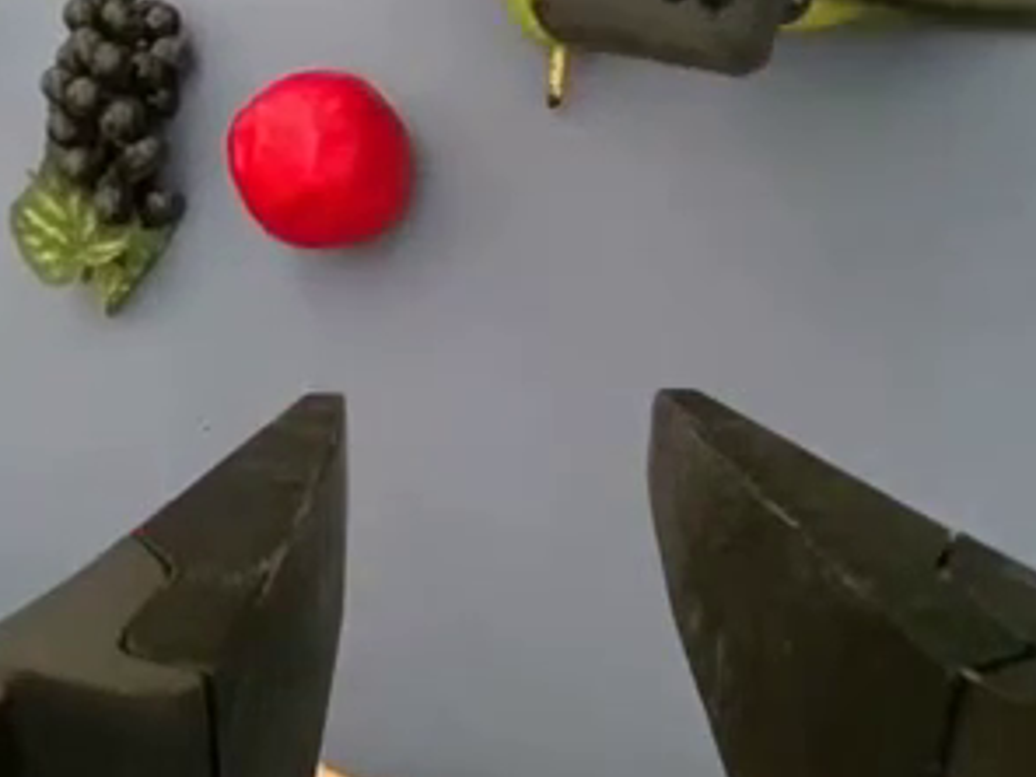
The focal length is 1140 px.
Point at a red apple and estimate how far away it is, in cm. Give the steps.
Pixel: (316, 141)
Opposite edges: (229, 159), (411, 159)
Apparent size = 411 − 229 = 182 px
True size ≈ 6.6 cm
Depth = focal length × true size ÷ apparent size = 1140 × 6.6 ÷ 182 = 41.3 cm
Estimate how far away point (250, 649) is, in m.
0.065
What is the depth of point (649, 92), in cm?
39.7
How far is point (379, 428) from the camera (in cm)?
40.9
